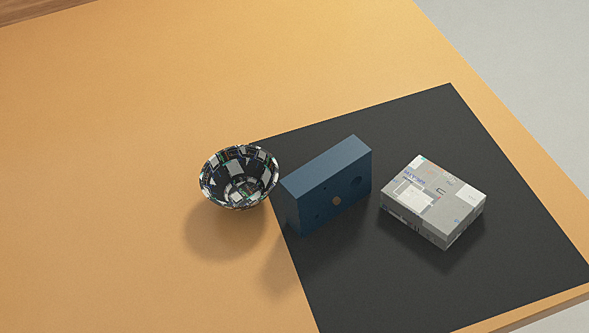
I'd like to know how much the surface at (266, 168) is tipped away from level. 60 degrees
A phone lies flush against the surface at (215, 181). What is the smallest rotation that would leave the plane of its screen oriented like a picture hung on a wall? 31 degrees
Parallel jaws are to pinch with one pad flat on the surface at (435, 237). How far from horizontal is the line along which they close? 0 degrees
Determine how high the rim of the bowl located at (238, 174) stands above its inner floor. 5.3cm
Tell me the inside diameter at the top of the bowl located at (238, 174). 11.6cm
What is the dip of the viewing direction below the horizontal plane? 50 degrees
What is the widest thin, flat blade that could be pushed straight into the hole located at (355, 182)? 2.4cm
